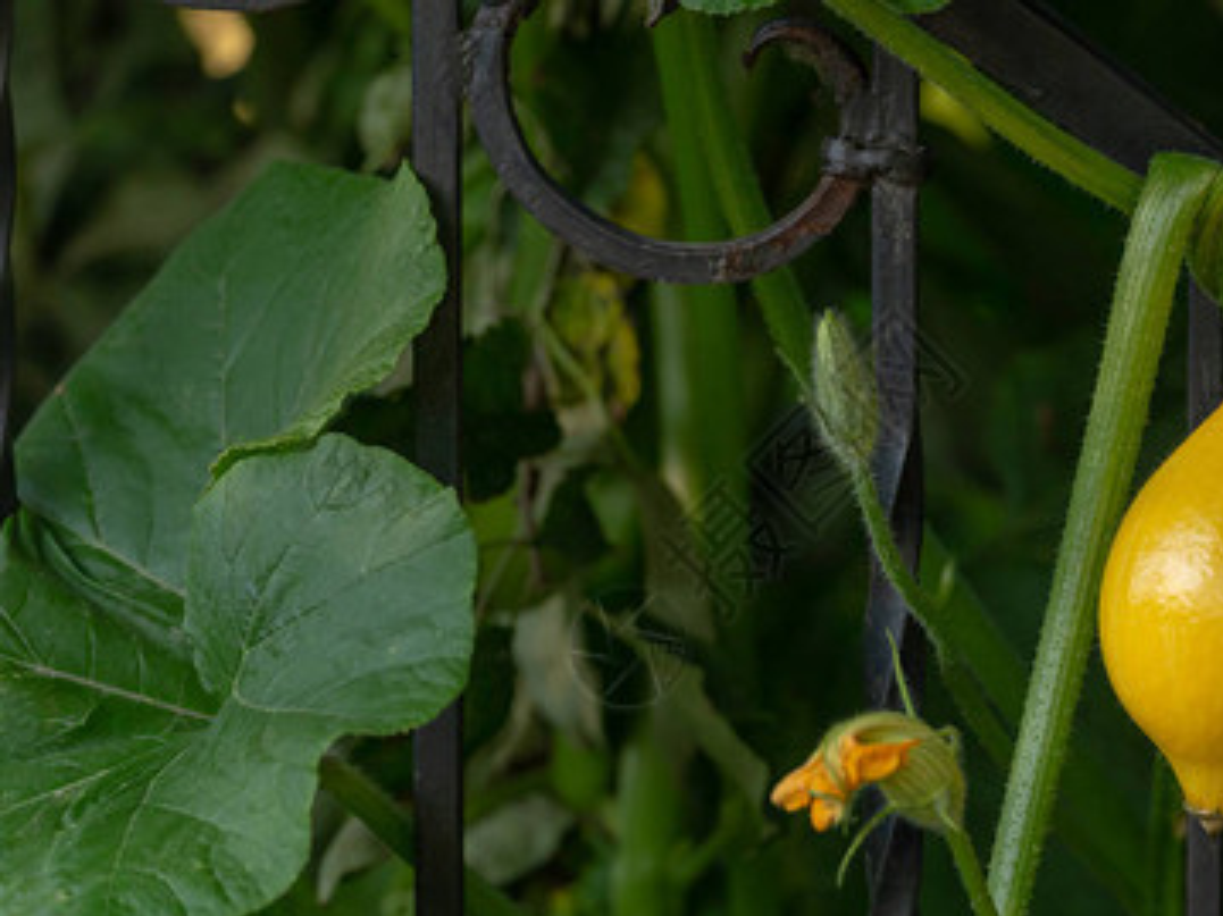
Longest side of the squash blossom at 880,764 — how long?
=> Approx. 4.3 centimeters
Which is the more faraway one, the squash blossom at 880,764 or the green leaf at 229,362?
=> The green leaf
